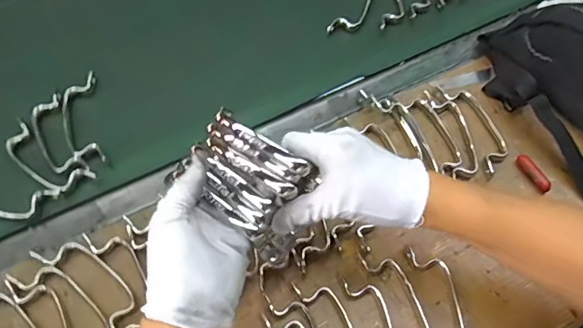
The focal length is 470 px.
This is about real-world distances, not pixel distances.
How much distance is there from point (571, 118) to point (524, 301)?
232 millimetres

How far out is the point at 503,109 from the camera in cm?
55.8

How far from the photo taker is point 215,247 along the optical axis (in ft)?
1.14

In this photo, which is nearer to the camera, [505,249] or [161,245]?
[161,245]

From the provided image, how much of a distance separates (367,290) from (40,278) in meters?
0.32

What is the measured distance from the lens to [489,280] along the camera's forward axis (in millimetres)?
457

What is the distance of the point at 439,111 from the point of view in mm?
551

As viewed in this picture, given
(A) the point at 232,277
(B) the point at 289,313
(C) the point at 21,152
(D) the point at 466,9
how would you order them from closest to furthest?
(A) the point at 232,277 → (B) the point at 289,313 → (C) the point at 21,152 → (D) the point at 466,9

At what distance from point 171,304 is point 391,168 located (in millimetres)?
184

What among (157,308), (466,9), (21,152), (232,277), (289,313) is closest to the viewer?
(157,308)

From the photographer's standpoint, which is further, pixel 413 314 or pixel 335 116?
pixel 335 116

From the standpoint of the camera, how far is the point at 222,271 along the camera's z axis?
1.100 ft

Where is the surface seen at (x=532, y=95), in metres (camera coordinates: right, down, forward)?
(0.274, -0.077, 0.527)

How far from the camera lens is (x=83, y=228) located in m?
0.49

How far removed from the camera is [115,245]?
46.8cm

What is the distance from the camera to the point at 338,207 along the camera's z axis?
1.147ft

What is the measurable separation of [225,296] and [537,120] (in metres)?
0.41

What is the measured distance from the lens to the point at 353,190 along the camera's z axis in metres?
0.35

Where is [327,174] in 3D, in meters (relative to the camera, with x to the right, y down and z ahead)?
(0.027, 0.009, 0.348)

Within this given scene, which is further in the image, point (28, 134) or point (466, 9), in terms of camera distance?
point (466, 9)

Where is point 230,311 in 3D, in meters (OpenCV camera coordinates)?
(-0.043, 0.105, 0.328)

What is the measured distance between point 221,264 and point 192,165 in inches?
3.09

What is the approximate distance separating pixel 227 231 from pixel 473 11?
1.646 ft
